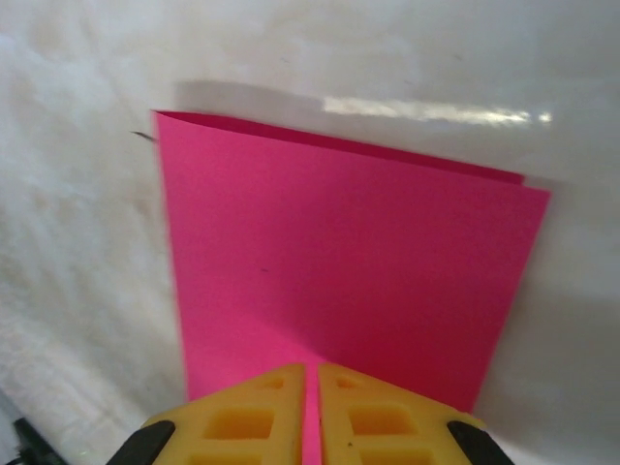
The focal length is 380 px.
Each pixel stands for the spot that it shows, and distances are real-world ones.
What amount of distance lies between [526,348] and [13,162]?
237mm

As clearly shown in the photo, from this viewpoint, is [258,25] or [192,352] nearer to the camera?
[258,25]

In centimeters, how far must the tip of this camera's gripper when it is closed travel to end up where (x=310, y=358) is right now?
1.0

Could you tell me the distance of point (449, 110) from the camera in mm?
69

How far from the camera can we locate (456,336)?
0.257 feet

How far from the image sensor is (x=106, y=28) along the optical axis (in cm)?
11.7

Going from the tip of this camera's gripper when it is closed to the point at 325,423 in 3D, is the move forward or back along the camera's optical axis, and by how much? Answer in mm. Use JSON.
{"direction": "back", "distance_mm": 31}

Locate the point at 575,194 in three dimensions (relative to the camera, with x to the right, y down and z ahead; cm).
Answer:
(4.4, -0.7, 6.2)

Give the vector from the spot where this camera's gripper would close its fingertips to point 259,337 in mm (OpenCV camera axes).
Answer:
(-16, -5, 20)

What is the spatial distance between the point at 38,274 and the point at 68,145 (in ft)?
0.374

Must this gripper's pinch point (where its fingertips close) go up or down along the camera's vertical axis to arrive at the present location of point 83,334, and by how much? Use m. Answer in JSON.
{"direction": "down", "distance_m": 0.020}

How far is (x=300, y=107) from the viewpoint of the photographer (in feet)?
0.283

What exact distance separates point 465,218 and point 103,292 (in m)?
0.171

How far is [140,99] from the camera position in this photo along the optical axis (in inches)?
4.65

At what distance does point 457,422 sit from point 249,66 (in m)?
0.086

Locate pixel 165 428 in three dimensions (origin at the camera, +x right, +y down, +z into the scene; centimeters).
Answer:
(-2.3, 3.1, 6.1)

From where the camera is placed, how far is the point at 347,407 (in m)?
0.068

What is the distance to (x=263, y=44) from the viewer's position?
87 mm

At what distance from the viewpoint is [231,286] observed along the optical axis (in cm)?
11.3

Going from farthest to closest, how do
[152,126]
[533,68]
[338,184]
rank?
[152,126] > [338,184] > [533,68]

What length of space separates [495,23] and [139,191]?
11.8 cm

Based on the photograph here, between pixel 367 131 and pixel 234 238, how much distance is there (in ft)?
0.156

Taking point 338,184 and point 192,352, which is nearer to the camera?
point 338,184

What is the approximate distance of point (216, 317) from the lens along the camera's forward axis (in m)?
0.122

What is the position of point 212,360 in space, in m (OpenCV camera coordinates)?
(-0.034, 0.043, 0.132)

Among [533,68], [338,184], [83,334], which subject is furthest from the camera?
[83,334]

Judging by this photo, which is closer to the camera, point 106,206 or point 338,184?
point 338,184
